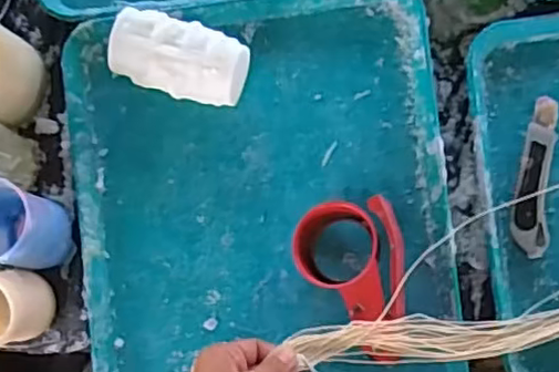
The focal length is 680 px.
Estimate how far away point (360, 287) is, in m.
0.587
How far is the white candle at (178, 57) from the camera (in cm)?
63.8
